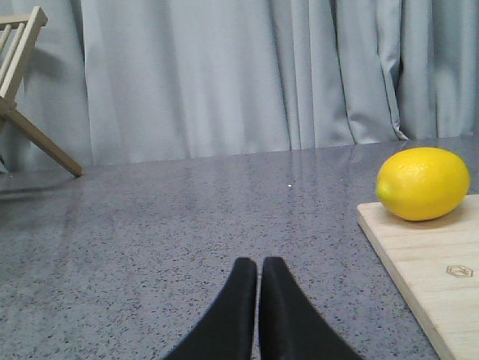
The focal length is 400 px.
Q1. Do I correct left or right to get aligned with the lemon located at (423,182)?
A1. It's right for the lemon located at (423,182).

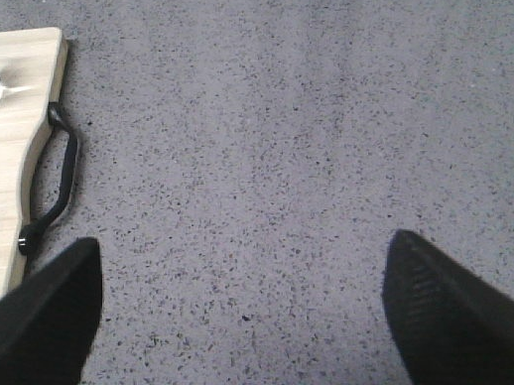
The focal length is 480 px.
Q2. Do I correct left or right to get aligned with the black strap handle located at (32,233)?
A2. It's left for the black strap handle located at (32,233).

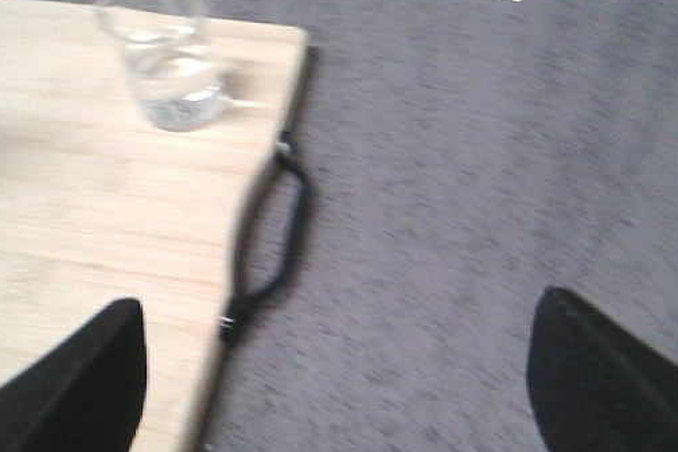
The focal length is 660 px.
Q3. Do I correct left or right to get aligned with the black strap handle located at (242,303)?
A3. It's left for the black strap handle located at (242,303).

